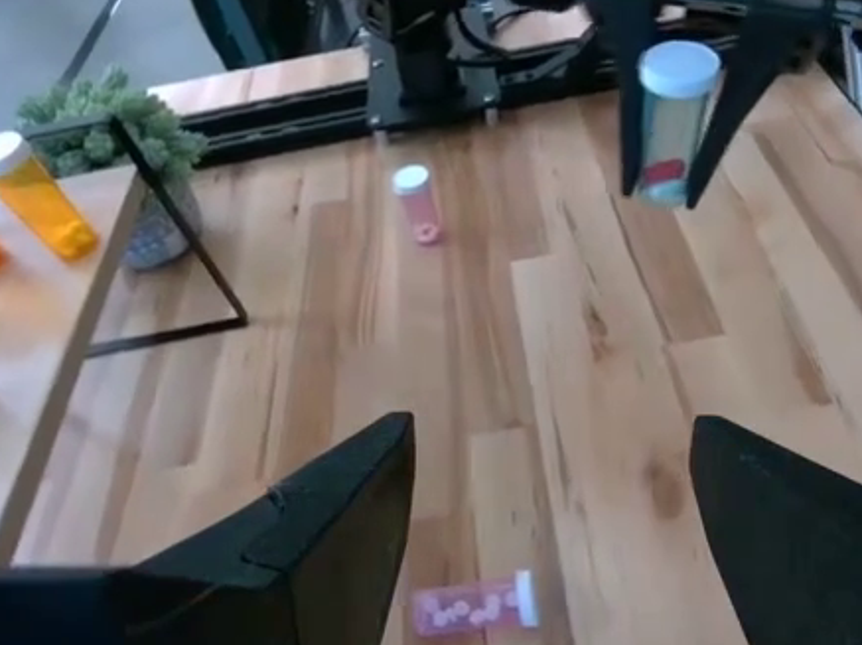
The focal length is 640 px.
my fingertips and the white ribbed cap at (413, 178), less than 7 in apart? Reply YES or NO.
NO
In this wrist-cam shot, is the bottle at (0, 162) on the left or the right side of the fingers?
left
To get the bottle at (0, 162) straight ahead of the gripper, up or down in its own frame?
up
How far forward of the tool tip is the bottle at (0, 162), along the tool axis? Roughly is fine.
20 cm
